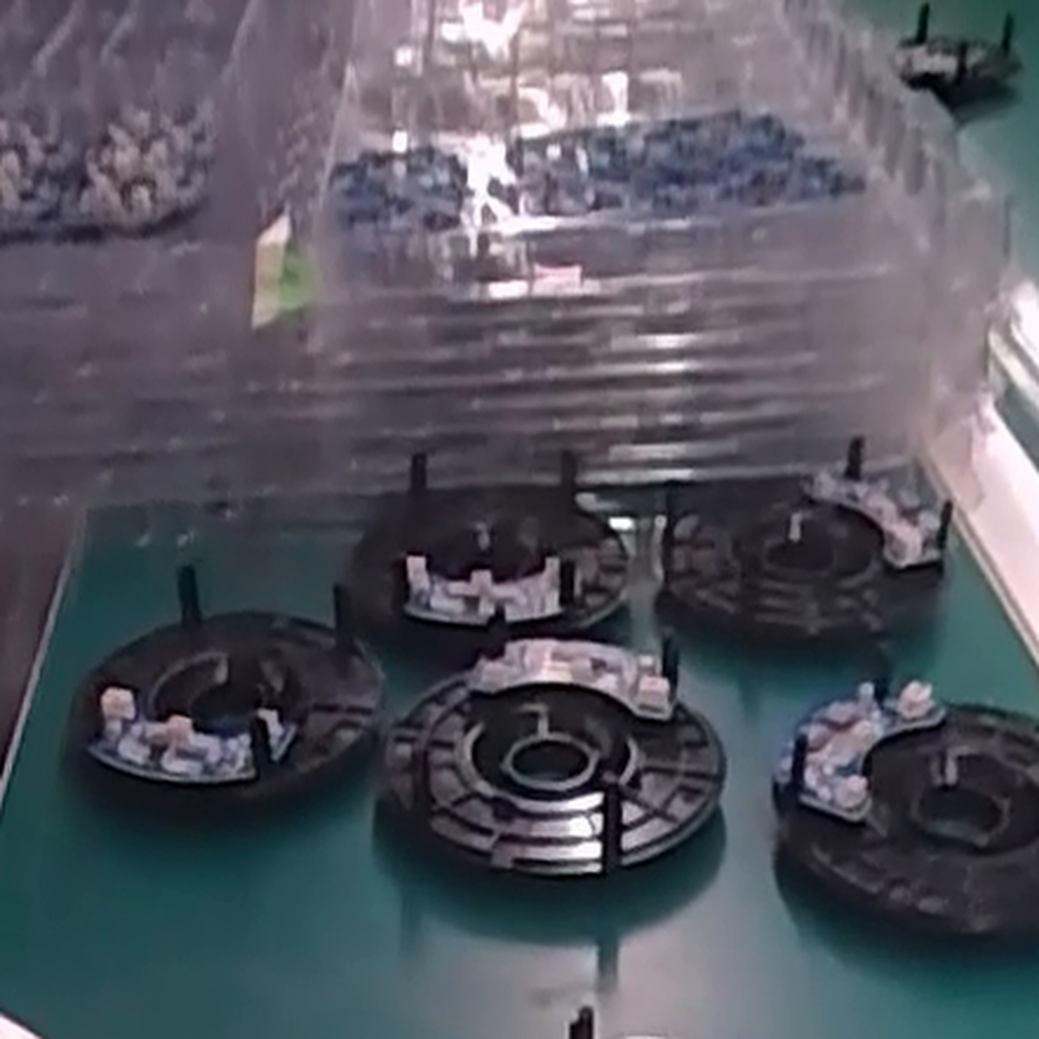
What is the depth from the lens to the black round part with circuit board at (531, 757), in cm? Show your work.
Opposite edges: (382, 757), (726, 757)
True size across the view ≈ 10.4 cm
Apparent size = 726 - 382 = 344 px
Focal length ≈ 1680 px
Distance from the camera = focal length * true size / apparent size = 1680 * 10.4 / 344 = 50.8 cm
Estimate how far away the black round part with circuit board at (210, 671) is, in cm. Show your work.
Opposite edges: (79, 695), (385, 695)
True size across the view ≈ 9.9 cm
Apparent size = 385 - 79 = 306 px
Distance from the camera = focal length * true size / apparent size = 1680 * 9.9 / 306 = 54.4 cm
